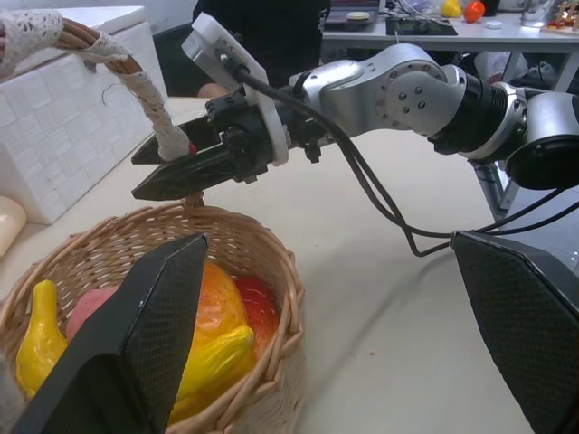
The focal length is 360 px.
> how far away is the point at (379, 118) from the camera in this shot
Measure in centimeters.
27.6 cm.
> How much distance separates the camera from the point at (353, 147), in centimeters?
25.8 cm.
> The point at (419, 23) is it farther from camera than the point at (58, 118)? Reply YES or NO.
YES.
